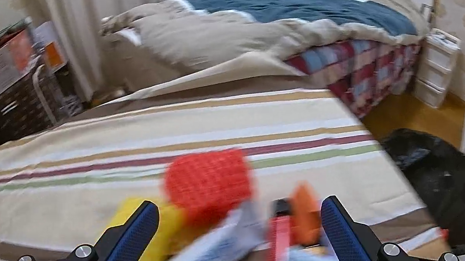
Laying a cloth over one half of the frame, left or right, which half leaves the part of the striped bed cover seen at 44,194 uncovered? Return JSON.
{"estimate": "right"}
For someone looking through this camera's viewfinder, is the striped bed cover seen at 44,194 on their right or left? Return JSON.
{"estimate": "left"}
